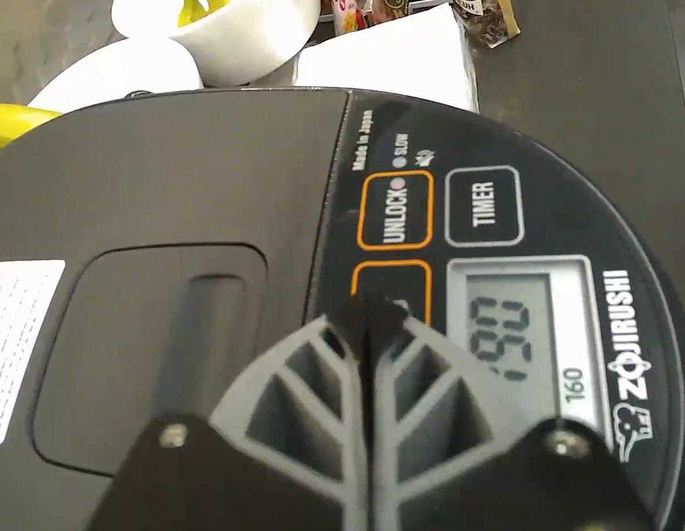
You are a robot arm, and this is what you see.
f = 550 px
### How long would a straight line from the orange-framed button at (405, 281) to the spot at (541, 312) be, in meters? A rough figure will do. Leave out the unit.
0.03

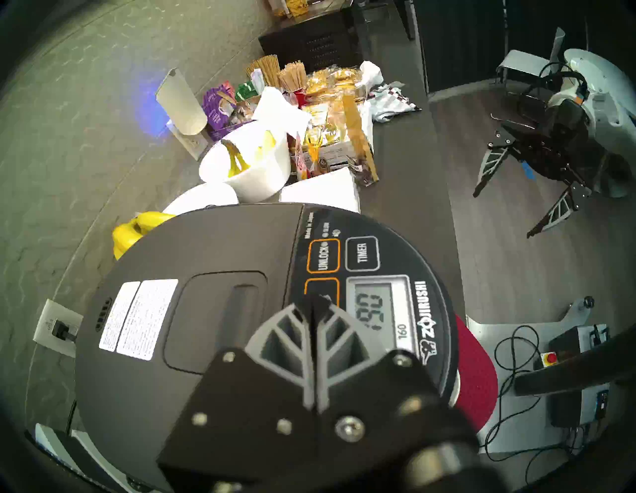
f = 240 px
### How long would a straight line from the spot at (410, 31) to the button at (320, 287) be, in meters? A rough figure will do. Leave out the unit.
3.95

